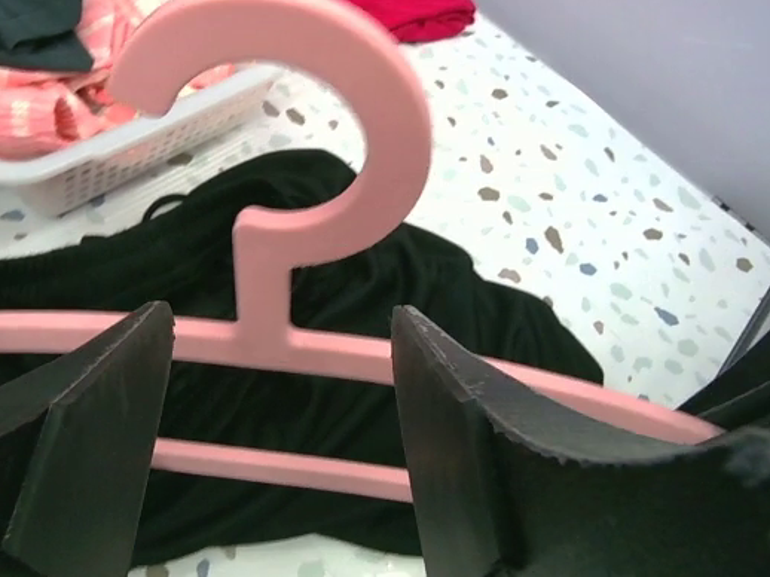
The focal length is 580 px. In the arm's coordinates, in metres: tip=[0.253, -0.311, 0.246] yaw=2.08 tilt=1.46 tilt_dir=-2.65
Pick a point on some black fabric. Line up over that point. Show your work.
Black fabric: pixel (173, 258)
Going straight down, the gripper lands at: (223, 486)
Offset right in the image: about -0.043 m
Offset up in the image: about 0.127 m
Image right, in the arm's axes = (cos(yaw), sin(yaw)) = (cos(2.08), sin(2.08)) = (-0.487, 0.873)
Image up, in the arm's axes = (-sin(yaw), cos(yaw)) = (-0.873, -0.487)
Move = offset right * image right + offset up * image up = -0.043 * (-0.487, 0.873) + 0.127 * (-0.873, -0.487) = (-0.090, -0.099) m
Goal = tip + move = (0.253, -0.311) + (-0.090, -0.099) = (0.163, -0.410) m
Distance to move = sqrt((-0.090)^2 + (-0.099)^2) = 0.134 m
Lined up before moving (within 0.02 m)? 0.134 >= 0.02, so no
